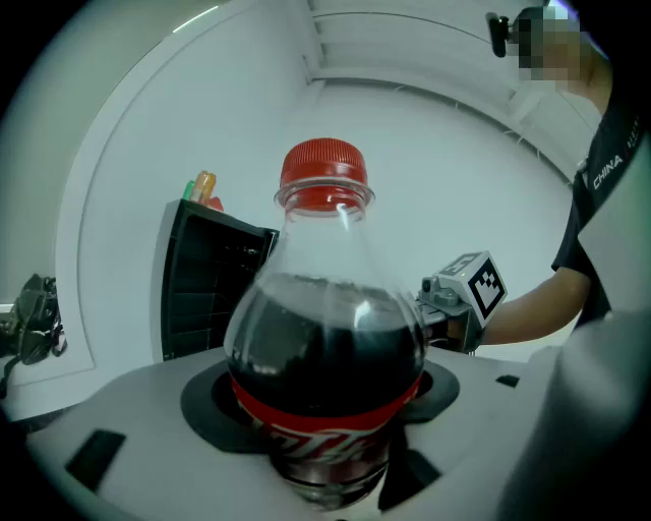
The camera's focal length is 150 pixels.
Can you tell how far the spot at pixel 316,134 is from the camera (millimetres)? 852
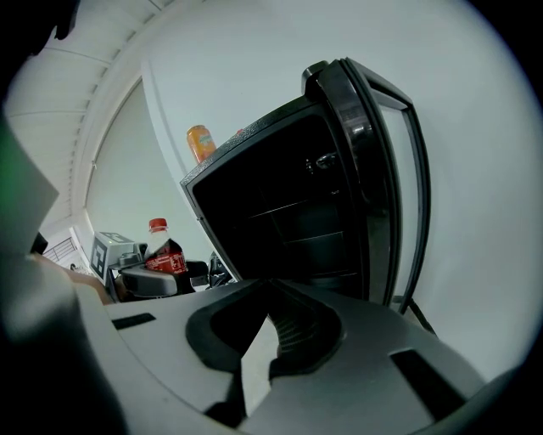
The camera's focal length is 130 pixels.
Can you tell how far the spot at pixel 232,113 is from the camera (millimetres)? 532
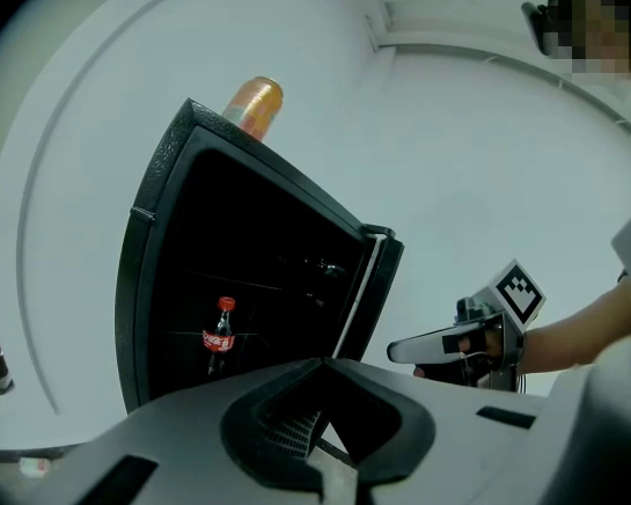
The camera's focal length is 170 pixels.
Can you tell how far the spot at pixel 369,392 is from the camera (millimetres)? 57
